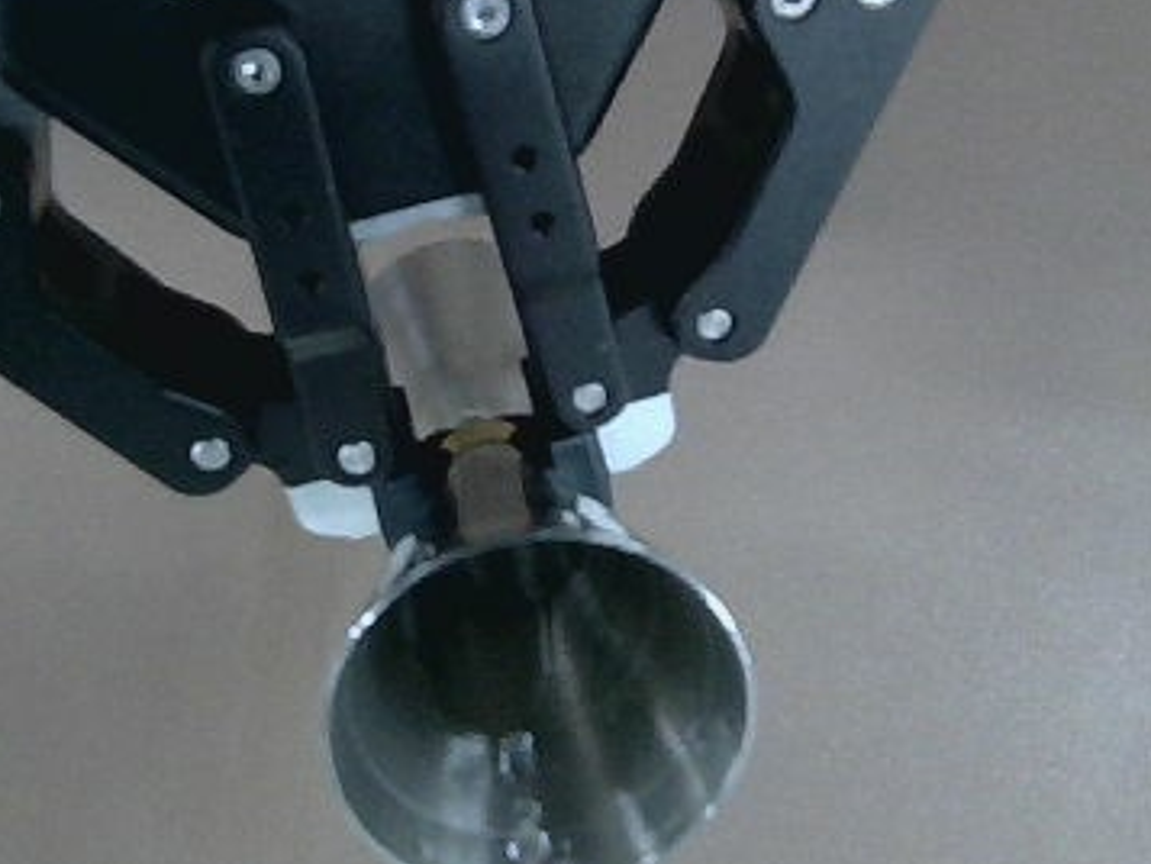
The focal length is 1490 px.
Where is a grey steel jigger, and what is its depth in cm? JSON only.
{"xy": [540, 701], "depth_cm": 17.9}
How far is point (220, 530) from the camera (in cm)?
36.5
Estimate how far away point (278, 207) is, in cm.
16.4
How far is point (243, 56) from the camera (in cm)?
15.4
